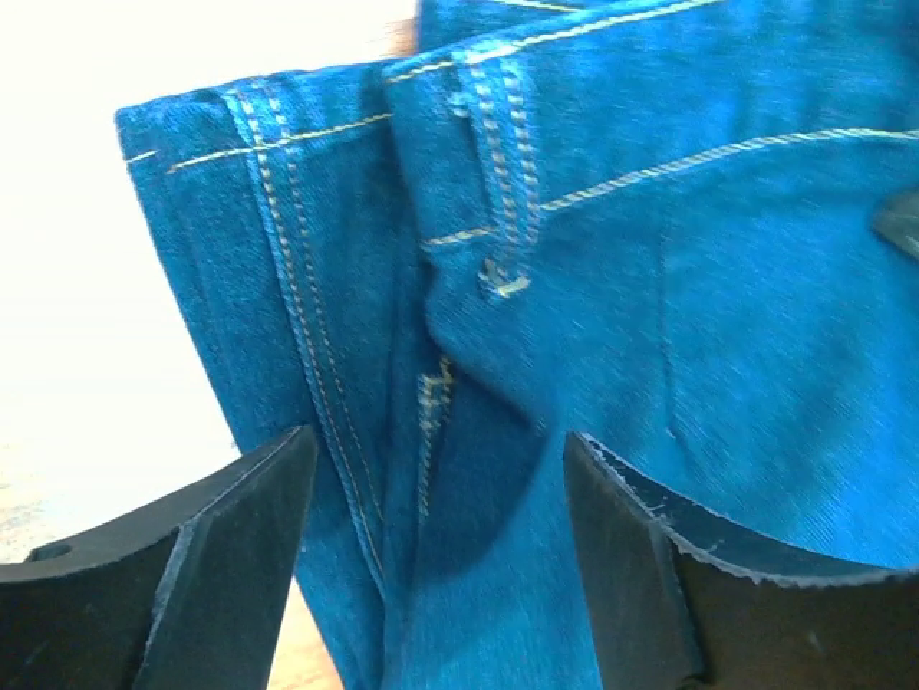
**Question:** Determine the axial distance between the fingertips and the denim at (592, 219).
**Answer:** Approximately 3.6 centimeters.

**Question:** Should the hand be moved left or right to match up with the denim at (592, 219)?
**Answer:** Right.

